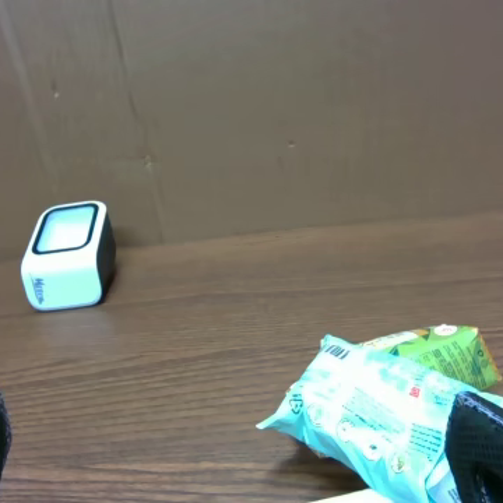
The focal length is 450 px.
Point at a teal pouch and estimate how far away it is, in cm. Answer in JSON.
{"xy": [366, 404], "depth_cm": 25.4}
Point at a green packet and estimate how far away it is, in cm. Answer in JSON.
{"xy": [447, 347], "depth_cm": 29.3}
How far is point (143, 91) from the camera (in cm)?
57.8
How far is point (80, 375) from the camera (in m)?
0.415
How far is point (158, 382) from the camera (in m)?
0.388
